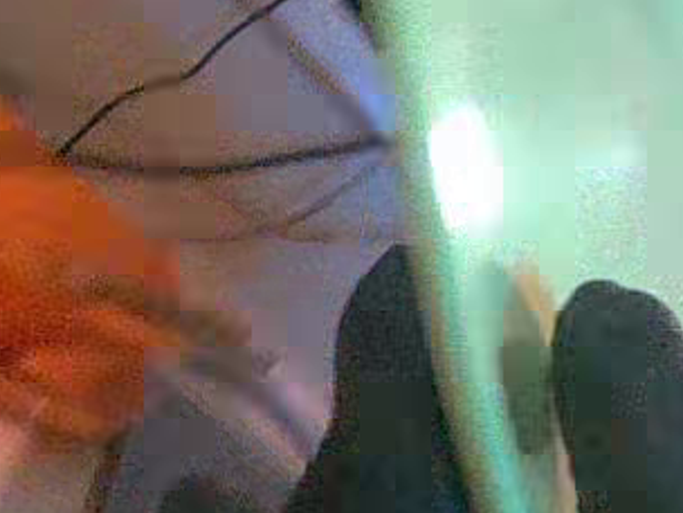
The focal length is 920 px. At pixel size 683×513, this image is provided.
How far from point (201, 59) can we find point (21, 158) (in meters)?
0.135

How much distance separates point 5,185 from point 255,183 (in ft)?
0.542

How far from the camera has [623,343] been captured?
7.8 centimetres

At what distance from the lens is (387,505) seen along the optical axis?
0.204 ft

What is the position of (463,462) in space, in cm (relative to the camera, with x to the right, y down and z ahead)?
(0.9, 1.6, 6.9)

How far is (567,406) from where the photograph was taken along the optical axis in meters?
0.079

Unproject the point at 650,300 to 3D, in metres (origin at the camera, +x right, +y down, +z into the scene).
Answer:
(0.029, 0.004, 0.084)

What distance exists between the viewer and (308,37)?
559mm

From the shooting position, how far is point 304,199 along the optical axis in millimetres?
587

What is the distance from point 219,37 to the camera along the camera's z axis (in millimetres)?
554

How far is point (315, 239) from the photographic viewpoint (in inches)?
23.48

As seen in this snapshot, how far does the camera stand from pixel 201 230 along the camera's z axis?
23.08 inches

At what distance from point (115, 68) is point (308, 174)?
0.129m

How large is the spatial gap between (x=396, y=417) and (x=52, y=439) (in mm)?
340

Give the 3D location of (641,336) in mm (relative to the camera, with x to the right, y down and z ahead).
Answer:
(26, 7, 77)

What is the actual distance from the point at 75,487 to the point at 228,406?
0.235 meters

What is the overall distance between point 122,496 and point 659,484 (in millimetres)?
360

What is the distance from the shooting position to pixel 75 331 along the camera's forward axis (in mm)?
367
